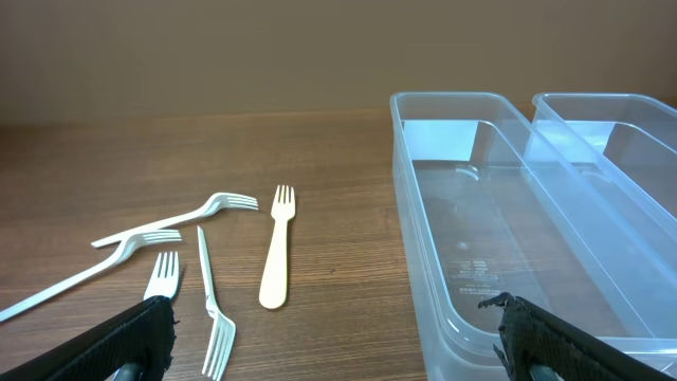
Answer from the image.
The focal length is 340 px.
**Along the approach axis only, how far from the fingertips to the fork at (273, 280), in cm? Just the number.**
16.9

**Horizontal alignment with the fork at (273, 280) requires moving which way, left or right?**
left

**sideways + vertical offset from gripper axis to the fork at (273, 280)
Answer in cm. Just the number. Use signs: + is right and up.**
(-5.9, -13.5)

